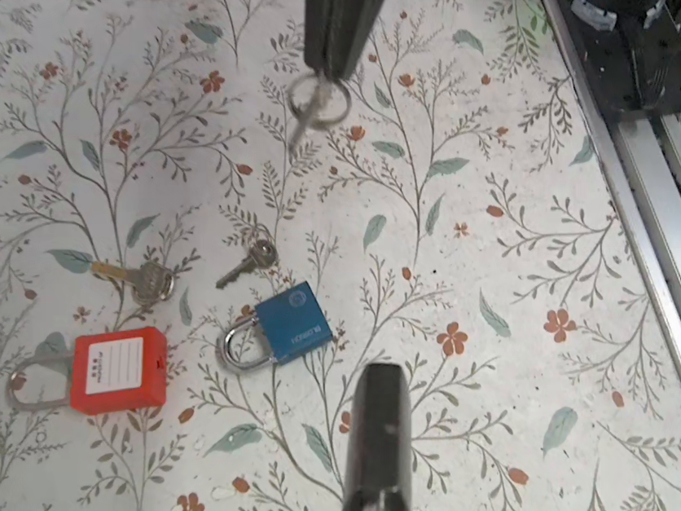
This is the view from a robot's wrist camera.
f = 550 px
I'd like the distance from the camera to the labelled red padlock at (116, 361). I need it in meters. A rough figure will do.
0.30m
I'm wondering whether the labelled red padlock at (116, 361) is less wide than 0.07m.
yep
